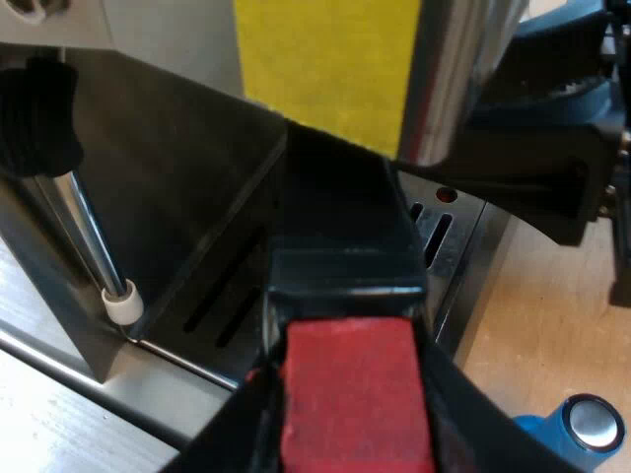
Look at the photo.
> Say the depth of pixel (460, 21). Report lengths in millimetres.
75 millimetres
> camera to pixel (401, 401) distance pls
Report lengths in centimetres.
8 centimetres
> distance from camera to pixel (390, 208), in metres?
0.10 metres
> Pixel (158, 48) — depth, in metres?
0.10 metres
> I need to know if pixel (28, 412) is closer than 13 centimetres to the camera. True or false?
false
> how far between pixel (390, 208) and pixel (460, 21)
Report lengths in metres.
0.03 metres
